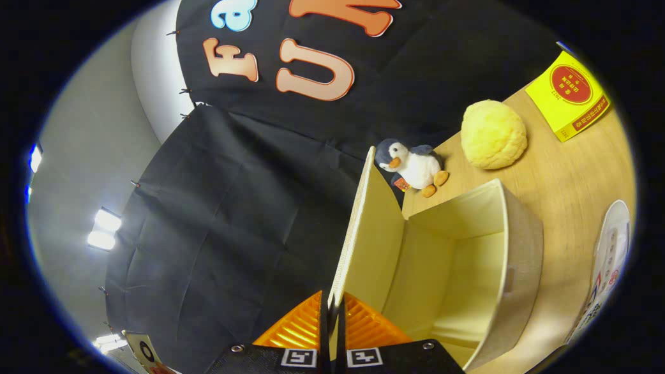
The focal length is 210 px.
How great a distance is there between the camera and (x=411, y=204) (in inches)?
27.65

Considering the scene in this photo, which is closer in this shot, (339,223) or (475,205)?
(475,205)

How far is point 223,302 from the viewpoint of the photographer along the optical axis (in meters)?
0.757

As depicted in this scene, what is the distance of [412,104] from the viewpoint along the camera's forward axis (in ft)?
2.164

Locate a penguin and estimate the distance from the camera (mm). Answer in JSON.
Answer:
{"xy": [414, 164], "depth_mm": 569}

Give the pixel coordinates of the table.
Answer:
(561,179)

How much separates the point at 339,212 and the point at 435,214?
0.763 m

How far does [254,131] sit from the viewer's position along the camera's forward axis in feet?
3.489

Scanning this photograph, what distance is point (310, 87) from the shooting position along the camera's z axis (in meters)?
0.738

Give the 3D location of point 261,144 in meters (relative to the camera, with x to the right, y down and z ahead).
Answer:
(-0.384, -0.271, 1.076)

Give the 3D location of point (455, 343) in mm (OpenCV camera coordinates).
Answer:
(228, 318, 221)

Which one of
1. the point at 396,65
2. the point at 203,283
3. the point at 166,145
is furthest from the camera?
the point at 166,145

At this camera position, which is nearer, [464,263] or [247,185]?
[464,263]

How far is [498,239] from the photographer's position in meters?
0.286

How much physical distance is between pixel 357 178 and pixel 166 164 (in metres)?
1.092

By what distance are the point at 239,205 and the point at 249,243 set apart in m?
0.218

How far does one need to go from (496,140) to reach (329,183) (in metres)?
0.851

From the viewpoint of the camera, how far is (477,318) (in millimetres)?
225

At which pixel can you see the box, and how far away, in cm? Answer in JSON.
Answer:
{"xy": [490, 256], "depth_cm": 28.4}

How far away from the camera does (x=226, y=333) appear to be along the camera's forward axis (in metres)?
0.690
